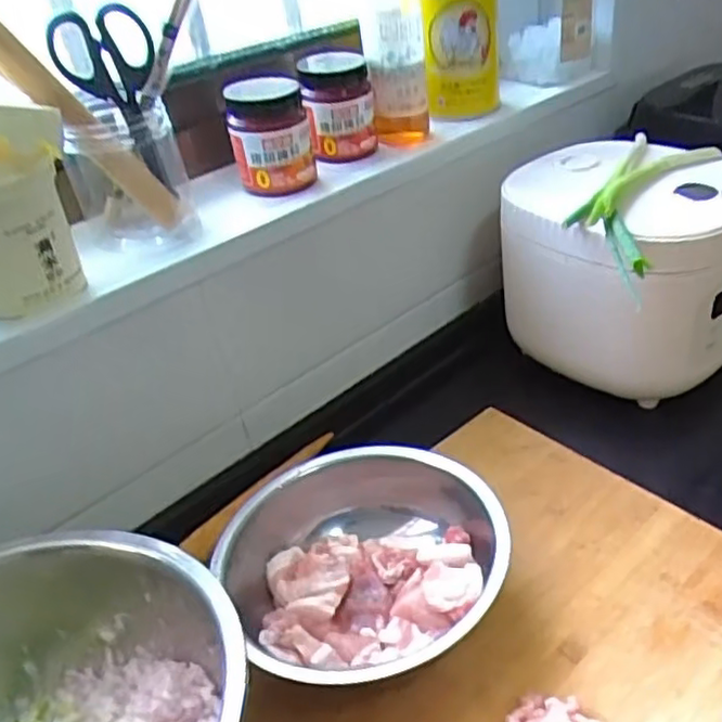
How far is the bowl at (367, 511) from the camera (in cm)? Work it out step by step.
Edge pixels: (209, 566), (509, 566)
True size ≈ 22.0 cm
Size in pixels = 509 - 209 = 300 px
Focal length ≈ 720 px
Distance = focal length * true size / size in pixels = 720 * 22.0 / 300 = 52.8 cm
